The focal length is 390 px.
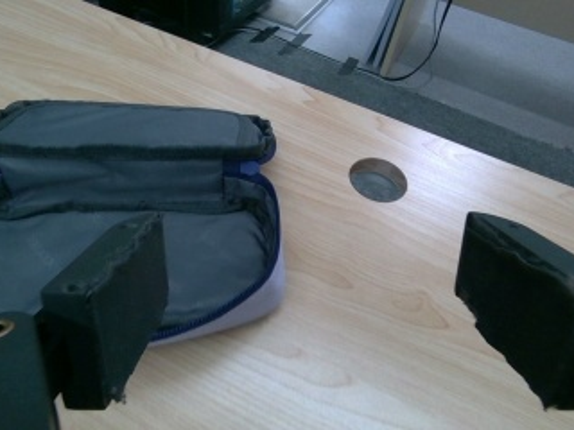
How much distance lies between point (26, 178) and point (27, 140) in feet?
0.08

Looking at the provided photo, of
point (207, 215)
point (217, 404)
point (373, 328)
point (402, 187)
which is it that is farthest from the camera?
point (402, 187)

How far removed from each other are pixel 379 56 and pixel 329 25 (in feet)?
1.09

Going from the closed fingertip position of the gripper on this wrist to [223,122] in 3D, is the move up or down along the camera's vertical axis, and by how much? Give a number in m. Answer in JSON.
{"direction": "up", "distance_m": 0.075}

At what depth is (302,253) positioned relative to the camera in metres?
0.28

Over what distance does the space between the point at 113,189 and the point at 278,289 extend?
0.14 m

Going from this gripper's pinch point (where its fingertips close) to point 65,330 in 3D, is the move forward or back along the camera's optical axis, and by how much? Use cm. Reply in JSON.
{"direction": "back", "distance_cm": 5.3}

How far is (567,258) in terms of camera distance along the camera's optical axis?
0.07m

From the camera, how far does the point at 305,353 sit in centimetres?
23.7

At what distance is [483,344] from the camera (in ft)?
0.83

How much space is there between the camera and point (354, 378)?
23.1 cm

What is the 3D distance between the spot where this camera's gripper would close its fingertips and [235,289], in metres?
0.14

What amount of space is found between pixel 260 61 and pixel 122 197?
1343 millimetres

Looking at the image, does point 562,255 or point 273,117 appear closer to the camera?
point 562,255

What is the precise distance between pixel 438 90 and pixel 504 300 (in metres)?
1.61

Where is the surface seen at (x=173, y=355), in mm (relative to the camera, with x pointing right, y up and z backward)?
(-67, -83, -228)

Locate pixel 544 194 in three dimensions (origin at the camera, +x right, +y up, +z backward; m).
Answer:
(0.223, 0.018, -0.340)

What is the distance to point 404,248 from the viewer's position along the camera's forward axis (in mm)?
291

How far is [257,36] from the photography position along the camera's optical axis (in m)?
1.58

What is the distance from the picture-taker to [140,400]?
212 mm

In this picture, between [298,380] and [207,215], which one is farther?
[207,215]

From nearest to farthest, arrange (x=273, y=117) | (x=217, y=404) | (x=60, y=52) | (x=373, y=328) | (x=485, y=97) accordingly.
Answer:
(x=217, y=404), (x=373, y=328), (x=273, y=117), (x=60, y=52), (x=485, y=97)

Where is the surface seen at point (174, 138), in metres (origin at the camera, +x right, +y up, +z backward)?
(-0.076, 0.052, -0.264)

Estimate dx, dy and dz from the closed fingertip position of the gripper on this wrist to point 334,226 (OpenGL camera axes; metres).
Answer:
(0.029, -0.002, -0.183)

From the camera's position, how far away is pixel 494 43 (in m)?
1.76

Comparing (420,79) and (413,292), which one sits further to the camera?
(420,79)

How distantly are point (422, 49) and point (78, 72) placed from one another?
5.214 ft
